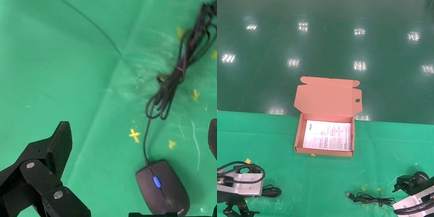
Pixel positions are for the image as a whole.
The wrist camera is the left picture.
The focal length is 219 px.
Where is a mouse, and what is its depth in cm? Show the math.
Position in the image: (162, 186)
Opposite edges: (144, 198), (180, 180)
Span in the image = sqrt((180 - 144)**2 + (198 - 180)**2) = 40 px
Actual span ~ 5.8 cm
Distance = focal length * actual span / span in the image = 219 * 5.8 / 40 = 31.8 cm
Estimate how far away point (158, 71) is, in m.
0.281
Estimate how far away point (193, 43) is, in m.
0.265
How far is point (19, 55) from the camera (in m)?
0.256
